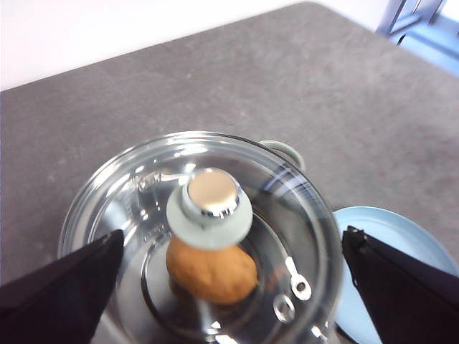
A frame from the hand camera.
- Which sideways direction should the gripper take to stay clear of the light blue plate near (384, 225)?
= left
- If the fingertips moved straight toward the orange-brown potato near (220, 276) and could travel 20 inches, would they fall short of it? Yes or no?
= no
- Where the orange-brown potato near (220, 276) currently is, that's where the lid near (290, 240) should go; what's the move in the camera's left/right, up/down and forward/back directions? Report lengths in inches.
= 3 to the left, 1 down and 2 back
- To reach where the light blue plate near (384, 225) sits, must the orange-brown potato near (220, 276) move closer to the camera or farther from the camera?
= farther
